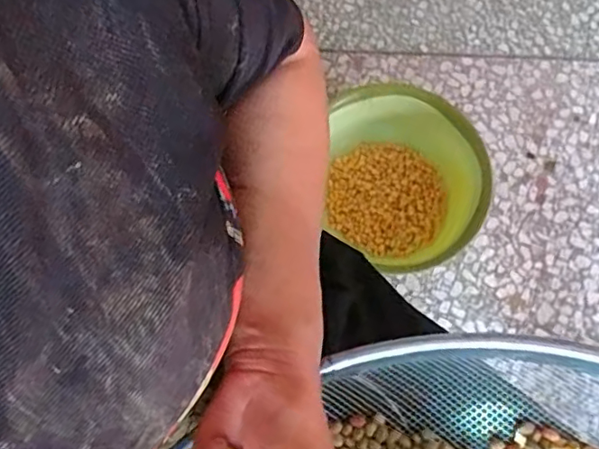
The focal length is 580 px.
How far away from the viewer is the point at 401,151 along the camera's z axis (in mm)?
866

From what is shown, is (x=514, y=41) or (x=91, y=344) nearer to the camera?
(x=91, y=344)

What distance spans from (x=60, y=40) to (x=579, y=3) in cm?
97.8

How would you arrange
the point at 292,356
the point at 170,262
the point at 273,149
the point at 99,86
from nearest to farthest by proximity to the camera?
the point at 99,86
the point at 170,262
the point at 292,356
the point at 273,149

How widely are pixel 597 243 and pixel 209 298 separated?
760 millimetres

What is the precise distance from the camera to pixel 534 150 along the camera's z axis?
886 mm

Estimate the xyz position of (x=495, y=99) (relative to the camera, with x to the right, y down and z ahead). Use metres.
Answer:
(0.307, -0.196, 0.910)

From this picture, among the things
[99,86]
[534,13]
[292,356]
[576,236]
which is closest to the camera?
[99,86]

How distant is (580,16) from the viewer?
95.4 centimetres

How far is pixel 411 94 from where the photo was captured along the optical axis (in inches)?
31.69

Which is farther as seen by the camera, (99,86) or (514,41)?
(514,41)

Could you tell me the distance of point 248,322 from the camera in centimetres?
32.2

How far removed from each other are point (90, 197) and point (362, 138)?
0.687 meters

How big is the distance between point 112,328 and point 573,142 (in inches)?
33.21

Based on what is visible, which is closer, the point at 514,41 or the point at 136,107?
the point at 136,107

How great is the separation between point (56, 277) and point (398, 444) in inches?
10.35

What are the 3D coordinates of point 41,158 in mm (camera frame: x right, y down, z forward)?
(-92, -24, 207)

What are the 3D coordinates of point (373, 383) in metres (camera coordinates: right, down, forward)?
(0.047, 0.102, 0.374)

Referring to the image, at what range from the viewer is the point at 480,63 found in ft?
3.029

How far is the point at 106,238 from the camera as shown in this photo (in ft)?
0.754

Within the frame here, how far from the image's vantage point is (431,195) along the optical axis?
2.770 feet

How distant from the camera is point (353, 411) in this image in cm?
38.5

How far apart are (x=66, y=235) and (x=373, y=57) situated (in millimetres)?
782
